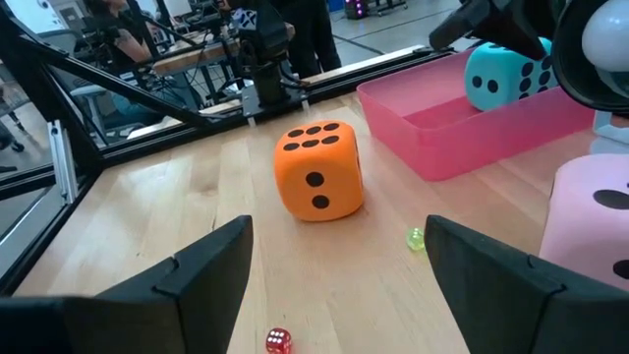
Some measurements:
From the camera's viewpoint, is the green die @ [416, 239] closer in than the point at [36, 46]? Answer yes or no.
yes
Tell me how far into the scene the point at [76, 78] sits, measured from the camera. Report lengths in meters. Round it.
0.52 m
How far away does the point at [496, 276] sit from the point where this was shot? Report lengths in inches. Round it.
3 in
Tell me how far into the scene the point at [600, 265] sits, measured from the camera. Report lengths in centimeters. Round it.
17 cm
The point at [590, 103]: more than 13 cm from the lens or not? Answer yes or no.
yes
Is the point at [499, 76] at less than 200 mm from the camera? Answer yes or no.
no
